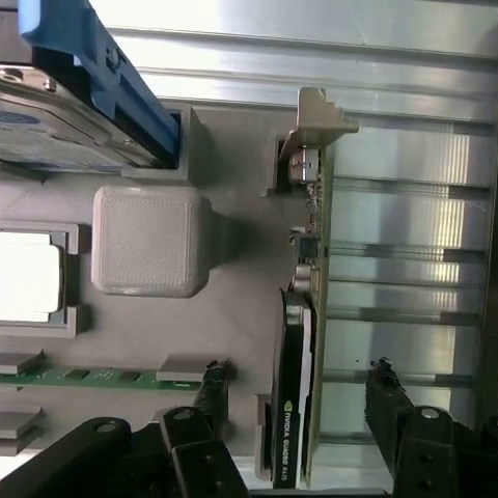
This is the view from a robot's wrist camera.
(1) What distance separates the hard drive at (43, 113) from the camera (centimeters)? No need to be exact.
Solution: 12 cm
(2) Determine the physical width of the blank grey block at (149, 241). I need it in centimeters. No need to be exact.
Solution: 3 cm
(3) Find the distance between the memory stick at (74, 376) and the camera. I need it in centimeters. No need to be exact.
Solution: 23 cm
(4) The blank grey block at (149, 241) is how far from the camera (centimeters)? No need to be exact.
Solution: 10 cm
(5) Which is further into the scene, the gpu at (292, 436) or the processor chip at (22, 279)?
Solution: the processor chip
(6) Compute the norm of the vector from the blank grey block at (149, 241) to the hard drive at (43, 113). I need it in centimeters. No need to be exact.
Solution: 6 cm
